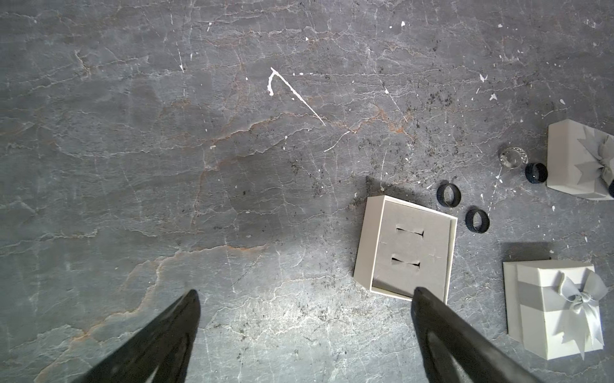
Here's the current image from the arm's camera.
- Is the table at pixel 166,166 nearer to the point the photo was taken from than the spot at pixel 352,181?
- yes
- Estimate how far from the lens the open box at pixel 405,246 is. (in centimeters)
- about 18.3 cm
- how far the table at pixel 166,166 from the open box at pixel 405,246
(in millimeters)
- about 208 mm
